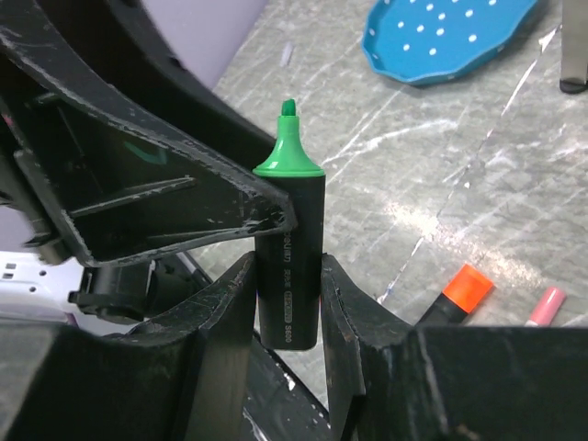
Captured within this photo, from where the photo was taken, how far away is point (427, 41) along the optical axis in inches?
16.30

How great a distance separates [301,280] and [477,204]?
25.6 cm

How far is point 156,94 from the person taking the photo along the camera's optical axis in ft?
0.478

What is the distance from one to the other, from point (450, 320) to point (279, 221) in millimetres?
232

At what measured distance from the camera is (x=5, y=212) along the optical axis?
1.910 feet

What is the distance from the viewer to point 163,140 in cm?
11.6

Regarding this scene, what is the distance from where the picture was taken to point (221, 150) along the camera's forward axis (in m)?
0.149

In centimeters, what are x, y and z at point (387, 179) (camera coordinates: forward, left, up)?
(39.5, -9.4, 4.3)

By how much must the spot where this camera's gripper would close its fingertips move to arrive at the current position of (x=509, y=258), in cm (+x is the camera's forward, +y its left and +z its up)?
(15.1, -18.0, -1.5)

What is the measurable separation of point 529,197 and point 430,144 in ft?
0.363

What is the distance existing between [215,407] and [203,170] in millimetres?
75

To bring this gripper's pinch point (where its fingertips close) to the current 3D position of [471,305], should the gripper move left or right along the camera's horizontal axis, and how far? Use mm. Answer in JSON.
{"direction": "right", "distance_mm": 145}

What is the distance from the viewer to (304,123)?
1.646 feet

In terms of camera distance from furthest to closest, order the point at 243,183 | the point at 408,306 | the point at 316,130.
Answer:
1. the point at 316,130
2. the point at 408,306
3. the point at 243,183

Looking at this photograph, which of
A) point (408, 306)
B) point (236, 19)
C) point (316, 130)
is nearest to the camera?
point (408, 306)

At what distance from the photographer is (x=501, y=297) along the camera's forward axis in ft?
0.967

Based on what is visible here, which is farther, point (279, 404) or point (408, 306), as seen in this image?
point (279, 404)

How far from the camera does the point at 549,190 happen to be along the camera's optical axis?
30.0 centimetres

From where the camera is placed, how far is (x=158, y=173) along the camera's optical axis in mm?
127

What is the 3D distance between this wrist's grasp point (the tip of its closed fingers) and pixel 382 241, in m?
0.241

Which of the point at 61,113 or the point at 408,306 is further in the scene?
the point at 408,306

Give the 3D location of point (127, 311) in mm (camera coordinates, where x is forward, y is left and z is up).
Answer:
(405, 196, -105)

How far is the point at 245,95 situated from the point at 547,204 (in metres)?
0.475

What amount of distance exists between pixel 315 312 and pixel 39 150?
0.373ft

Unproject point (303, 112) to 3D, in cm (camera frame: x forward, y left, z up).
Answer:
(51.1, -0.4, 15.0)

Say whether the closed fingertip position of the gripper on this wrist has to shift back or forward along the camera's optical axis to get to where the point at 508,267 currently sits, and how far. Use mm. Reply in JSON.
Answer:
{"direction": "forward", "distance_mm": 149}

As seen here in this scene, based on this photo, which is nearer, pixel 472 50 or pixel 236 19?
pixel 472 50
